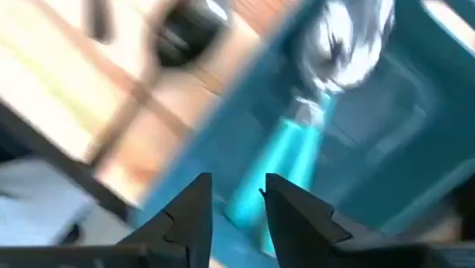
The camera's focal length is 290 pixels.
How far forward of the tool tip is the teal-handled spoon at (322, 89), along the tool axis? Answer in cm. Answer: 8.9 centimetres along the approach axis.
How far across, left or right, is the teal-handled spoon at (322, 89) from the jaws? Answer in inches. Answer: Best guess: 2.3 inches right.
